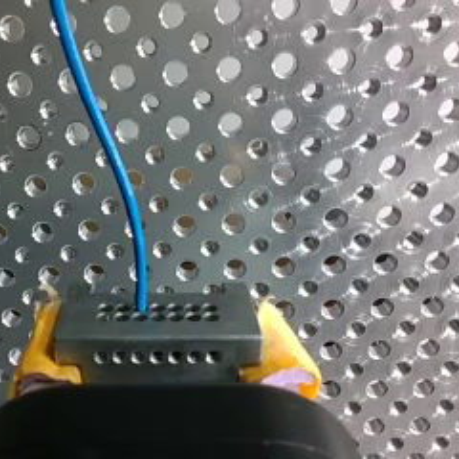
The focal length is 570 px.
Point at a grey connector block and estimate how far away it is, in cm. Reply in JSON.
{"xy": [188, 341], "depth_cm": 11.5}
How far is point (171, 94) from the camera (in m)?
0.219
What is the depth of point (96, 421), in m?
0.078
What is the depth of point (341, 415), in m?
0.263
